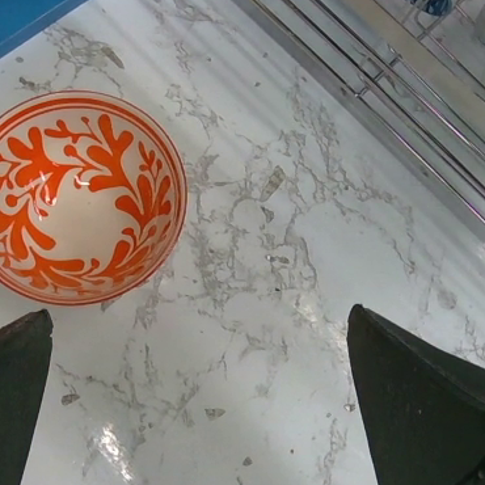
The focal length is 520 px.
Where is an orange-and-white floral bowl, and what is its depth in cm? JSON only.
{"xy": [75, 193], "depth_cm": 30.8}
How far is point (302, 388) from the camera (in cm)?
31.1
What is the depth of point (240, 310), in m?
0.317
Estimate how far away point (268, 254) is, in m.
0.325
